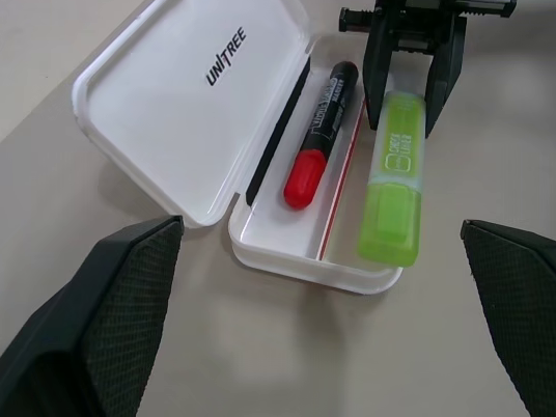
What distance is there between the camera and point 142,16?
0.194 m

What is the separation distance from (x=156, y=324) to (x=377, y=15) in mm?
229

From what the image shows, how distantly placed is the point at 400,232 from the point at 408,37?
14.1cm

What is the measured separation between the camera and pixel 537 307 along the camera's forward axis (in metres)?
0.071

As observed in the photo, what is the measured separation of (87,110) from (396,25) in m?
0.183

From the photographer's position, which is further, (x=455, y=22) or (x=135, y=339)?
(x=455, y=22)

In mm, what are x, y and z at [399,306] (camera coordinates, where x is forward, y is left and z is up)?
(190, -57, -46)

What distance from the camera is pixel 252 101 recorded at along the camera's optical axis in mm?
254

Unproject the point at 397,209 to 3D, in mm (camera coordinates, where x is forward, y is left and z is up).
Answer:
(181, -54, 0)

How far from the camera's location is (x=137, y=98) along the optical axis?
0.189 meters

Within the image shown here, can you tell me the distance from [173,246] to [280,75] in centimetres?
20.7

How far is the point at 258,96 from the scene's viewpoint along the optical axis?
0.847 ft

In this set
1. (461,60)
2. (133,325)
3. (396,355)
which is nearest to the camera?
(133,325)

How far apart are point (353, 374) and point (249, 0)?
22.9 centimetres

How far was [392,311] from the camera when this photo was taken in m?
0.189

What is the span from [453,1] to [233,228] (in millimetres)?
175

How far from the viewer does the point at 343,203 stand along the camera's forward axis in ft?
0.743

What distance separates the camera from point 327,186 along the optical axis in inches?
9.28

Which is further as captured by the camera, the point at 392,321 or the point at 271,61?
the point at 271,61

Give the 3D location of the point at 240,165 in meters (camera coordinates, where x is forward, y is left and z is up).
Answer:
(0.235, 0.021, 0.025)

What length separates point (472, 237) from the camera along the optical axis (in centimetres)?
9.8

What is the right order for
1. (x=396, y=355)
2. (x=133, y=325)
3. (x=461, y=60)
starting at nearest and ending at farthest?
(x=133, y=325), (x=396, y=355), (x=461, y=60)

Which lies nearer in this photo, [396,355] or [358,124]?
[396,355]
